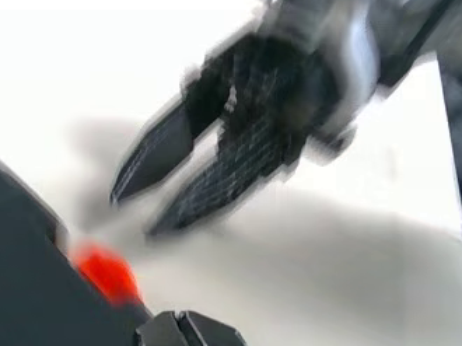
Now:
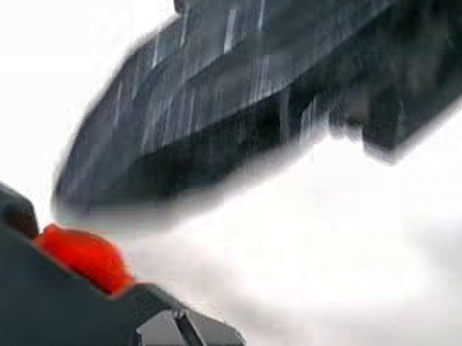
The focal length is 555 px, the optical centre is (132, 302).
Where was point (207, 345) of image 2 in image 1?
on the gripper
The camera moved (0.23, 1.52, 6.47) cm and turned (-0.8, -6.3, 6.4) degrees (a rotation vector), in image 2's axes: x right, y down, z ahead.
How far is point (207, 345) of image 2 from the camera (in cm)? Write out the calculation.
Match in image 1: it moves with the camera, so can't triangulate
Depth ≈ 8.0 cm
